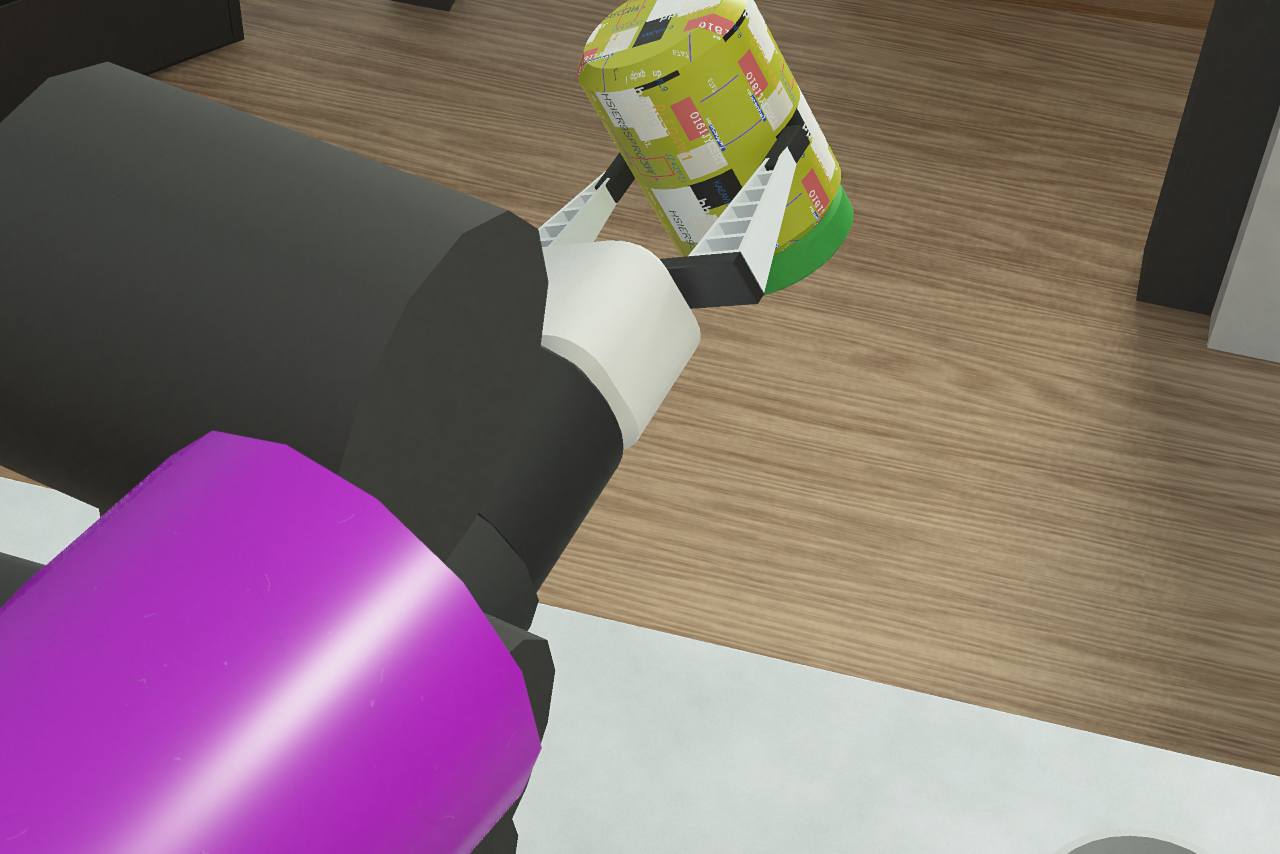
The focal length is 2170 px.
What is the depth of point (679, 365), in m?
0.740
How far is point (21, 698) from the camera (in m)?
0.290
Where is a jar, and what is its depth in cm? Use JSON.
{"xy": [712, 122], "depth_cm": 77.2}
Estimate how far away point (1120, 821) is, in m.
0.904
